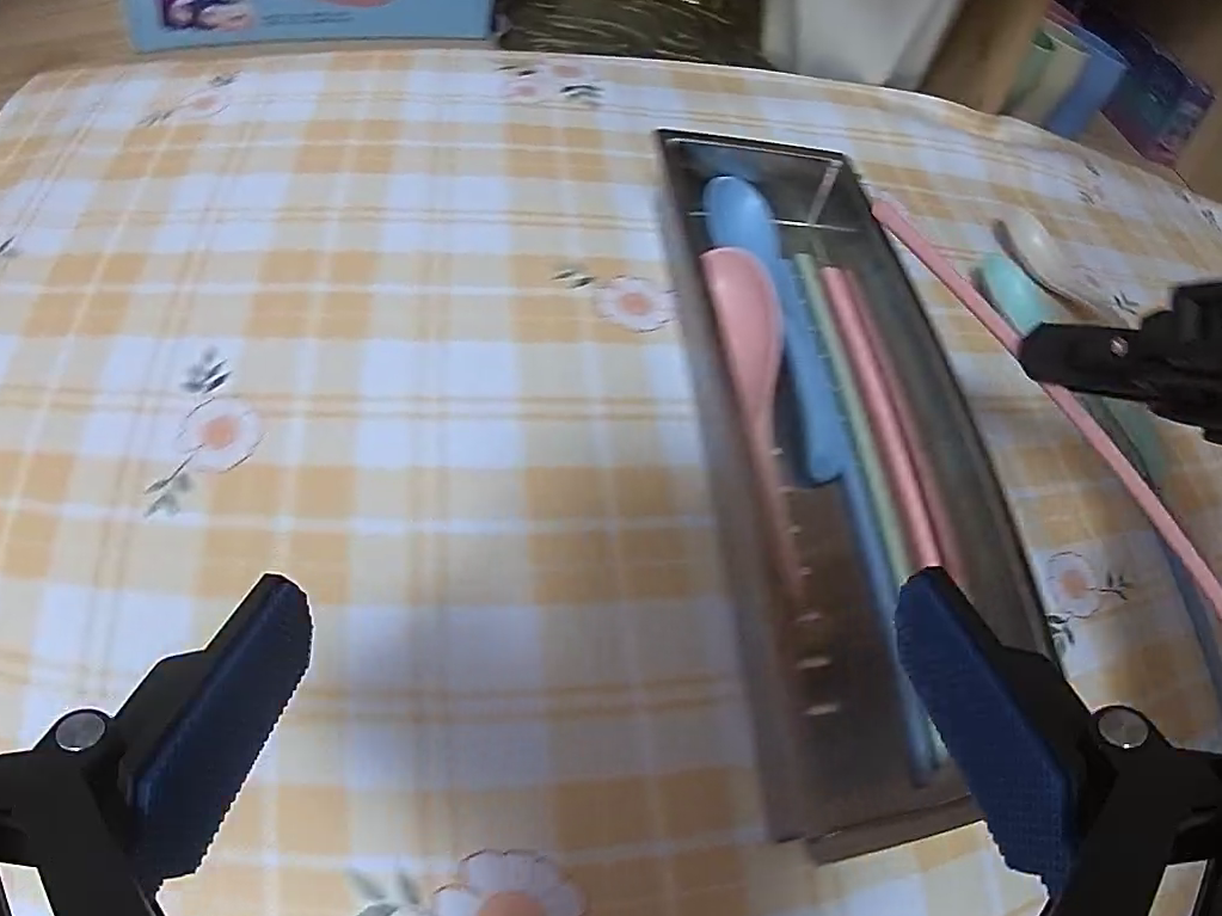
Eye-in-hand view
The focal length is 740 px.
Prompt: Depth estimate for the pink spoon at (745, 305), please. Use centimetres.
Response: 28.4 centimetres

